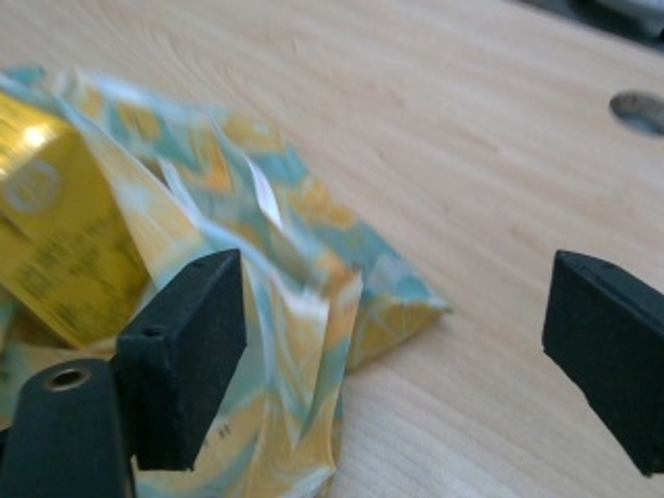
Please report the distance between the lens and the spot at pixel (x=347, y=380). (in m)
0.191 meters.
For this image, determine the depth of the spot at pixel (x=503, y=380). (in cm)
18.9 centimeters.
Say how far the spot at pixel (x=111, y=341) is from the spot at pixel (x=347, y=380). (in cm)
9.5 centimeters.
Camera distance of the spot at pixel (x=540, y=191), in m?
0.254 meters.
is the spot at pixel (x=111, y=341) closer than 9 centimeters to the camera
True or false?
False.
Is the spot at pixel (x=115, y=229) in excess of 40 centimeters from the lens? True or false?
False.
